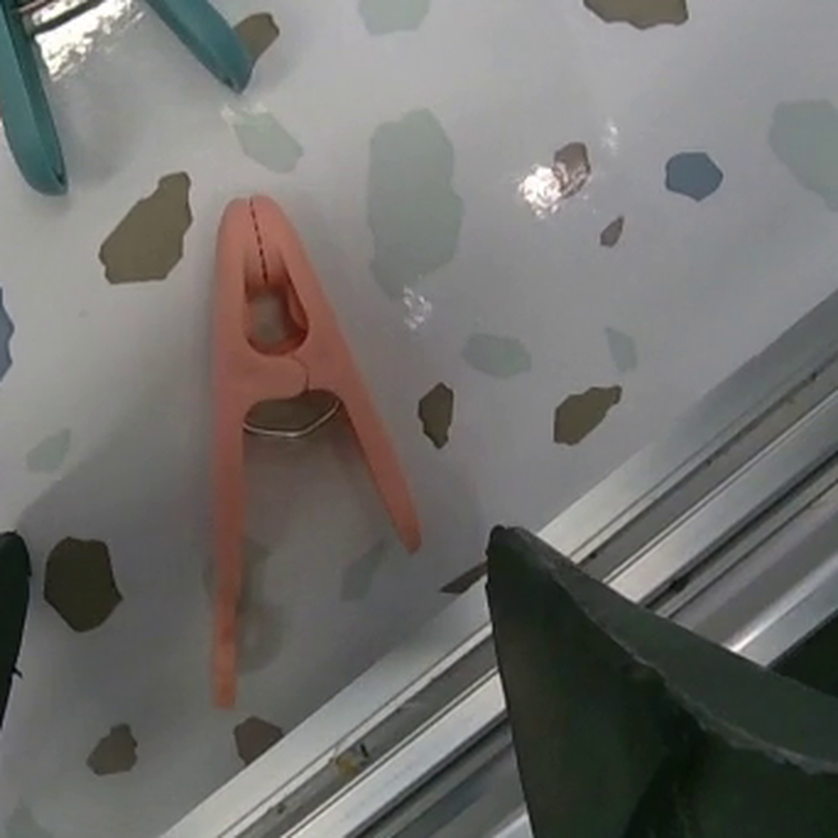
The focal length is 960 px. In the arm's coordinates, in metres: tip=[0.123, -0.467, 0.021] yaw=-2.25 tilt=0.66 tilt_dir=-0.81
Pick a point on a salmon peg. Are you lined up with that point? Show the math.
Salmon peg: at (260, 258)
Spot straight below the gripper: (256, 530)
Gap right in the picture ≈ 0.000 m
Gap up in the picture ≈ 0.044 m
Picture right, in the arm's axes = (cos(yaw), sin(yaw)) = (cos(-2.25), sin(-2.25)) = (-0.628, -0.778)
Picture up, in the arm's axes = (-sin(yaw), cos(yaw)) = (0.778, -0.628)
Move = gap right × picture right + gap up × picture up = 0.000 × (-0.628, -0.778) + 0.044 × (0.778, -0.628) = (0.034, -0.028) m
New position = tip + move = (0.123, -0.467) + (0.034, -0.028) = (0.157, -0.495) m
Distance to move = √(0.034² + (-0.028)²) = 0.044 m
Lined up (within 0.02 m)? 0.044 ≥ 0.02, so no
